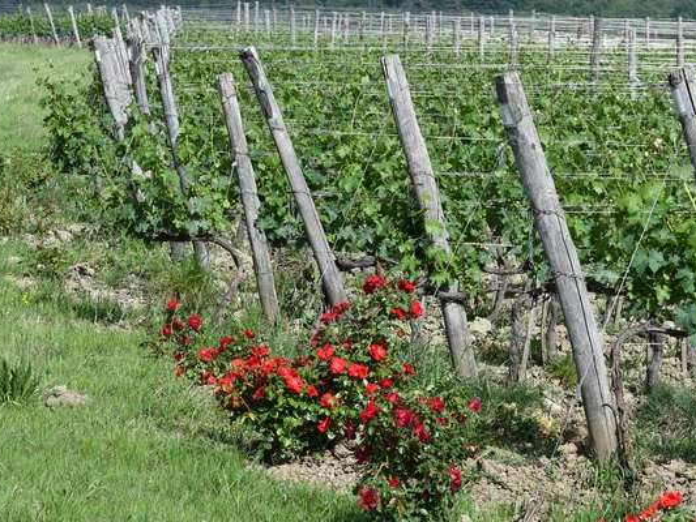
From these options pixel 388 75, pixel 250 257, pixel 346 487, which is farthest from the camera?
pixel 250 257

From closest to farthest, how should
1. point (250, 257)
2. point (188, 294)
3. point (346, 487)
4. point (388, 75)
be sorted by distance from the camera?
point (346, 487) < point (388, 75) < point (188, 294) < point (250, 257)

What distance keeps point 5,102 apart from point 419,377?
29.0 m

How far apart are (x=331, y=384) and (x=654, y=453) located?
5.57 ft

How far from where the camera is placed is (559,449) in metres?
10.1

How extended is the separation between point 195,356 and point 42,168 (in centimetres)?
1010

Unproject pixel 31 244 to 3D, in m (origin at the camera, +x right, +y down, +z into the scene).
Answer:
(-2.63, -0.14, 17.42)

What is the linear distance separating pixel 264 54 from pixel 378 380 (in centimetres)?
2774

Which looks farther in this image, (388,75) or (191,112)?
(191,112)

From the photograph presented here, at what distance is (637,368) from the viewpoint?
44.9 feet

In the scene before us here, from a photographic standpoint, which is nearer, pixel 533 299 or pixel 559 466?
pixel 559 466

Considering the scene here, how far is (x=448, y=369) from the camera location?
1203 cm

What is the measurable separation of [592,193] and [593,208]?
12cm

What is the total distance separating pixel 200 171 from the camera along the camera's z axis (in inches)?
569

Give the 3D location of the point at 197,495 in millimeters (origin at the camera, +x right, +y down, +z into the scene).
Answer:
(-623, 972, 8665)

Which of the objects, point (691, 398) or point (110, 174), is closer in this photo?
point (691, 398)

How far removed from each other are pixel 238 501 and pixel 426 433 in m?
0.97

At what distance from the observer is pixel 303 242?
14.0m

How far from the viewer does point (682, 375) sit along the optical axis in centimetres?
1321

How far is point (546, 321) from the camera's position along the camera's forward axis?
14.3 metres

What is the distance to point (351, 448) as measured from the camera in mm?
9701

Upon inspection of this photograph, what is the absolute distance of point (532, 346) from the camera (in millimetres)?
14123

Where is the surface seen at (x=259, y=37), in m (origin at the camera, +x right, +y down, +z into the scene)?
(-2.42, -6.10, 56.93)
